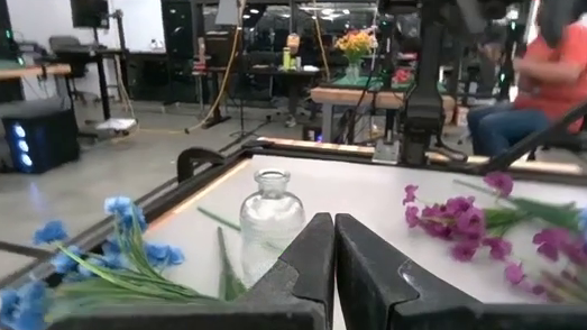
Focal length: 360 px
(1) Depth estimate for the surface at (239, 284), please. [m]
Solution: 0.392 m.
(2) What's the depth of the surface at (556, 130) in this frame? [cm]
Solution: 67.3 cm.
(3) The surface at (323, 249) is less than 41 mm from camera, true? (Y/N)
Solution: N.
